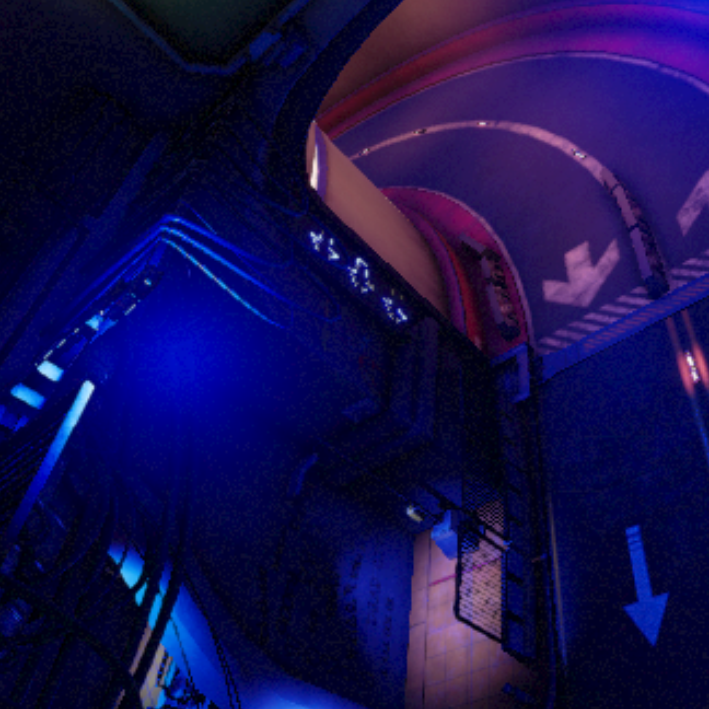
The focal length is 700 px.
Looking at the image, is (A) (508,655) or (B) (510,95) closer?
(A) (508,655)

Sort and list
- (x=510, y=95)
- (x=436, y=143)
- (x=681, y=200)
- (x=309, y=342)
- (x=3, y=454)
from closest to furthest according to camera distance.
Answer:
(x=3, y=454), (x=309, y=342), (x=681, y=200), (x=510, y=95), (x=436, y=143)

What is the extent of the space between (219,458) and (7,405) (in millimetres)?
8912

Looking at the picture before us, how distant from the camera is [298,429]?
19242 mm

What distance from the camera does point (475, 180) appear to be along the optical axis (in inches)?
1325

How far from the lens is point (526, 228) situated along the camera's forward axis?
2773 centimetres

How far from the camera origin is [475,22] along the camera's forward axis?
42.7 m

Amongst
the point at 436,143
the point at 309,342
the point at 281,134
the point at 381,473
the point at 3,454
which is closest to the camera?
the point at 3,454

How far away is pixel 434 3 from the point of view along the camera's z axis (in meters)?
43.7

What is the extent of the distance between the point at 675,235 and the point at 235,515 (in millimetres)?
15486

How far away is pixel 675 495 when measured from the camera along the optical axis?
15713 mm

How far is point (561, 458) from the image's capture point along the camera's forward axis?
1913 cm

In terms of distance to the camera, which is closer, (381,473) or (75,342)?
(75,342)

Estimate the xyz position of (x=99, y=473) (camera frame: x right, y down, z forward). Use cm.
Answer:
(-374, 183, 1135)

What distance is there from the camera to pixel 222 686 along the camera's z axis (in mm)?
15050

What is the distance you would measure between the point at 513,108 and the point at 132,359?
2916 centimetres

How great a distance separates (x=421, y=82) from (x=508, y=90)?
1266cm

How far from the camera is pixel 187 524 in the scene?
12.1 meters

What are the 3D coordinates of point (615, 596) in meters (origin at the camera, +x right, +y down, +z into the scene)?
(6.12, 5.63, 15.39)

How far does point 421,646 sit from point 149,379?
389 inches

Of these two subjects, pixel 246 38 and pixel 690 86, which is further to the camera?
pixel 690 86

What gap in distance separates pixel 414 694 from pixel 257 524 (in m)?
6.12

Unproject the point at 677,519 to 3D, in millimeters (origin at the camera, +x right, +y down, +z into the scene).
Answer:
(7588, 3872, 15313)
